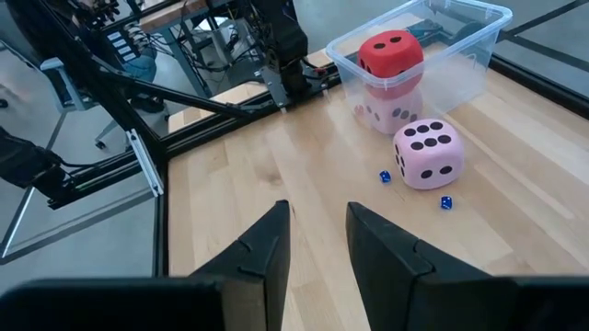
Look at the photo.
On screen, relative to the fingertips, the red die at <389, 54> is higher.
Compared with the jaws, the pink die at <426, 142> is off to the right.
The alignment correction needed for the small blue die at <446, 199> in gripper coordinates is 21 centimetres to the right and 14 centimetres down.
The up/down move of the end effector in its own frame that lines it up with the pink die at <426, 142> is 6 centimetres down.
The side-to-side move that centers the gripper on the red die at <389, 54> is 13 centimetres to the right.
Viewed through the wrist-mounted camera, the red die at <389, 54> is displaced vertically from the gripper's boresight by 5 centimetres up.
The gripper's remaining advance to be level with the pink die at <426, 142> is 31 centimetres.
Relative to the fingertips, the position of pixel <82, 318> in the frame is lower.
